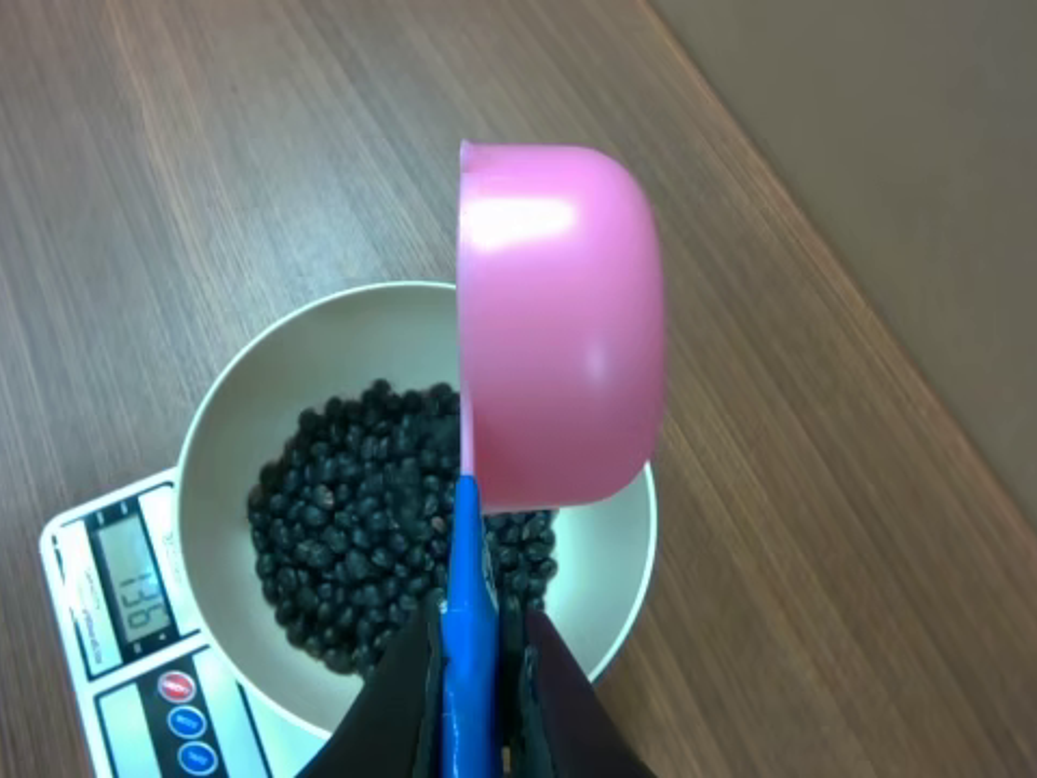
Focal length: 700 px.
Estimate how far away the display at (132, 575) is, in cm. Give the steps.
Actual span ≈ 4.9 cm
Opposite edges: (118, 521), (148, 632)
Span in the image = sqrt((148 - 118)^2 + (632 - 521)^2) = 115 px
Distance = focal length * actual span / span in the image = 700 * 4.9 / 115 = 29.8 cm
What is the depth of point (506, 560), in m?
0.290
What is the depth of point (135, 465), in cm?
33.4
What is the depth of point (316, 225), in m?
0.405
